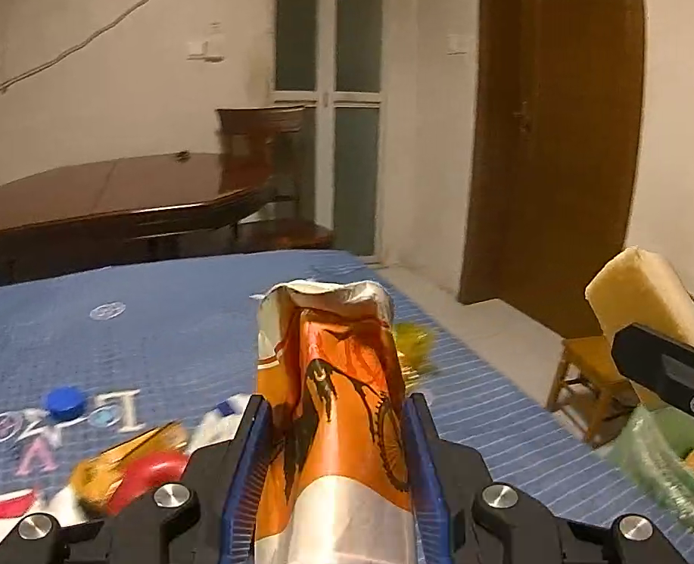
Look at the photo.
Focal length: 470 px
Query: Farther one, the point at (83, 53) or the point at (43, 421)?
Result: The farther one is the point at (83, 53).
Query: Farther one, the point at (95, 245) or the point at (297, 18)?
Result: The farther one is the point at (297, 18).
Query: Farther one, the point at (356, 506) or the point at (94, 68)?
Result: The farther one is the point at (94, 68).
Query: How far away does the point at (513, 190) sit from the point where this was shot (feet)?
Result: Maybe 7.2 ft.
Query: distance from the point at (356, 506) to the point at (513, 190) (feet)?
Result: I get 7.6 ft.
